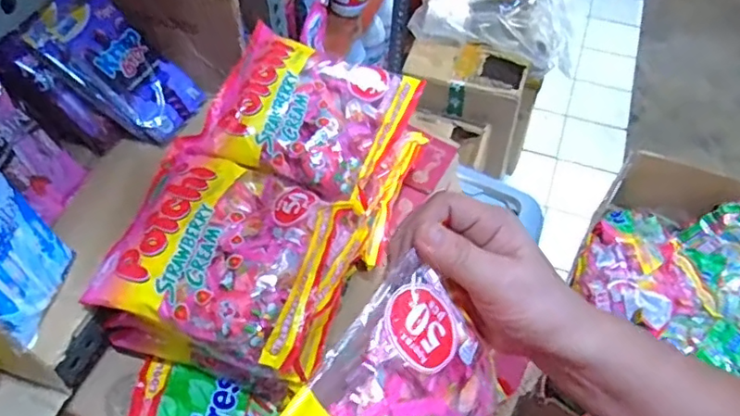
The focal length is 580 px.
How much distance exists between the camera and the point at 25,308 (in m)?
0.453

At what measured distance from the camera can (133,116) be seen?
57.7 cm

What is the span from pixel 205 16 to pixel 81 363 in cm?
33.2

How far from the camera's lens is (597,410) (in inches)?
13.66

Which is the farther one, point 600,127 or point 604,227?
point 600,127

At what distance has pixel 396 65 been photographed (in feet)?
4.308

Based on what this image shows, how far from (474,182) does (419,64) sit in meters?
0.690

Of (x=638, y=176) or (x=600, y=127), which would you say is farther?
(x=600, y=127)

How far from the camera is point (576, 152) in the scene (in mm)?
1865

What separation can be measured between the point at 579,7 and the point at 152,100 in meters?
2.100

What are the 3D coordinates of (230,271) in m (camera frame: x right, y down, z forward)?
(-0.109, 0.049, 0.454)

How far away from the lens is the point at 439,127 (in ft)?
4.459

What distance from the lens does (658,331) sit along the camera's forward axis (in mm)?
767

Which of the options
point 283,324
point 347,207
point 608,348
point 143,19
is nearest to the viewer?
point 608,348

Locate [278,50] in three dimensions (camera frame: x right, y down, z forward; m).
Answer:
(-0.091, -0.157, 0.570)

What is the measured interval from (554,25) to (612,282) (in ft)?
2.836

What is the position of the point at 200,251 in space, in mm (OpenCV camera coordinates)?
(-135, 34, 464)

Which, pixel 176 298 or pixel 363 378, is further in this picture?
pixel 176 298

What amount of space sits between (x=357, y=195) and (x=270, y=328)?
14.4 cm

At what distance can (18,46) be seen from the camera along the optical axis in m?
0.523

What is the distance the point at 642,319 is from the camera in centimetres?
76.4

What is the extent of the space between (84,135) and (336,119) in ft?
0.844

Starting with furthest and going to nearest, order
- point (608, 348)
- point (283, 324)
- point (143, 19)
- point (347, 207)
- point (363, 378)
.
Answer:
point (143, 19)
point (347, 207)
point (283, 324)
point (608, 348)
point (363, 378)
